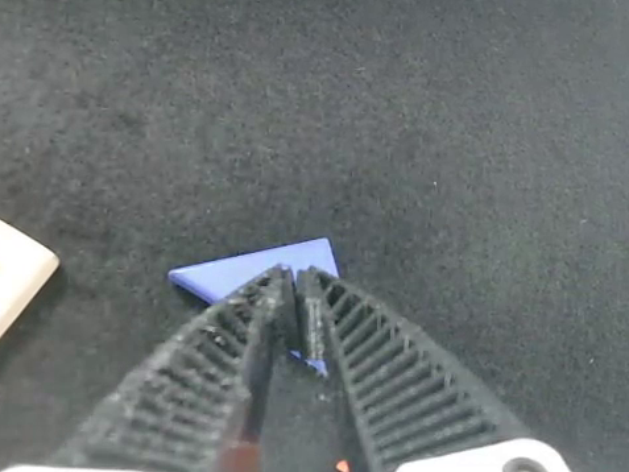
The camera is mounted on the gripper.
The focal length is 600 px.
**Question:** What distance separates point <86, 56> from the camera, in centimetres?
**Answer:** 20.0 centimetres

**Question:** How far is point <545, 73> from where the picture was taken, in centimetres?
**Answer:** 23.3 centimetres

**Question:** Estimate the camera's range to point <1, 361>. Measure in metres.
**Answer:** 0.166 metres

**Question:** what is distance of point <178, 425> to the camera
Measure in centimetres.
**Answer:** 9.2 centimetres

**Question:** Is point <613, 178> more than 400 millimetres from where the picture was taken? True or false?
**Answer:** false

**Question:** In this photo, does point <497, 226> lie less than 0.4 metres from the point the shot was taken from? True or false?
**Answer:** true

